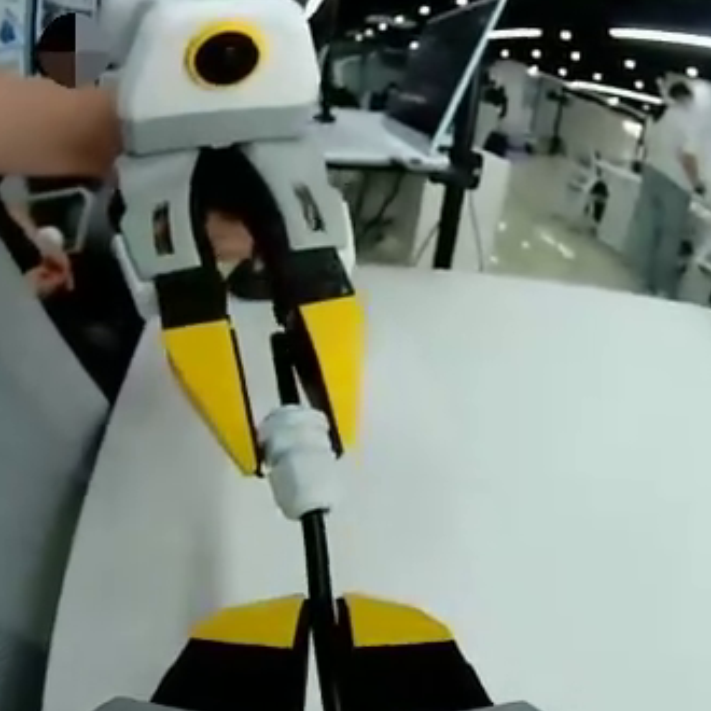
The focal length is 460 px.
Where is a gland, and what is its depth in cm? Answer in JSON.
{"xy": [291, 444], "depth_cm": 12.7}
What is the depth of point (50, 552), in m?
0.231
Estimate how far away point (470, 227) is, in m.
1.823
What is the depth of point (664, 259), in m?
2.585
